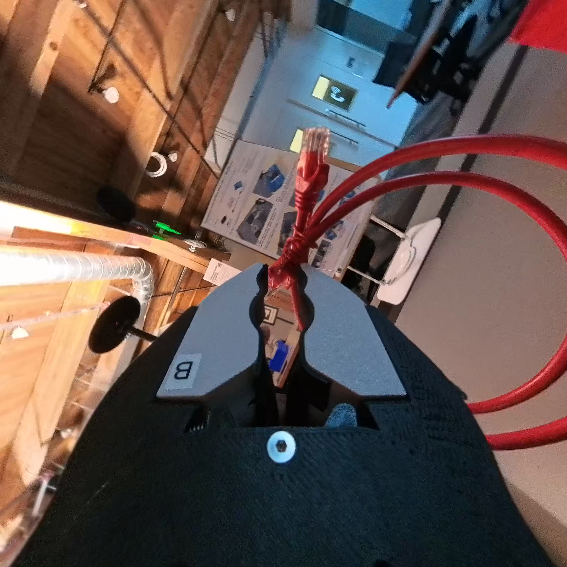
Prompt: Depth reading at the spot at (1, 436) in meters? Return JSON.
Response: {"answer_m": 2.94}

Prompt: Roughly how far is the spot at (1, 436) from the spot at (382, 116) in the actual scene in meters? Return JSON.
Response: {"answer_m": 7.66}

Prompt: Is the spot at (266, 78) located more distant from the camera compared to the spot at (104, 141)? Return JSON.
Response: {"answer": true}

Prompt: Between the spot at (28, 338) and the spot at (104, 141), what's the distance in meters? Return JSON.
Response: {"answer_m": 2.43}

Prompt: Estimate the distance from the camera to the spot at (104, 314). (Unit: meters) Return JSON.
Response: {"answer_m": 1.45}

Prompt: Is the separation between the spot at (382, 116) and the camera under 10 metres? Return JSON.
Response: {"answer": true}

Prompt: Report the depth value at the spot at (28, 338). (Unit: meters) Return JSON.
Response: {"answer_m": 2.76}

Prompt: How far from the camera would you say the spot at (334, 114) is in meters? Return JSON.
Response: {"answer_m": 4.66}

